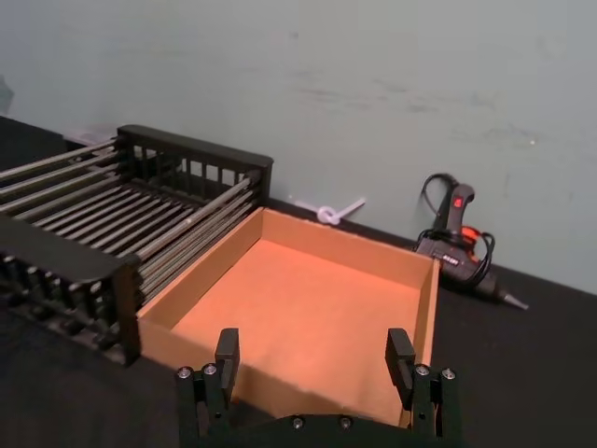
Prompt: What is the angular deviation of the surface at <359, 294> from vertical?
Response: 89°.

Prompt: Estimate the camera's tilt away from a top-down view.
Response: 61°.

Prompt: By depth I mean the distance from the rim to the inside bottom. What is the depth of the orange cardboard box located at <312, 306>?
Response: 3.7 cm.

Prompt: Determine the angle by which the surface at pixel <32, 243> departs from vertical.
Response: 89°.

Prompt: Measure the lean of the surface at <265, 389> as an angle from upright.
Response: 1°.

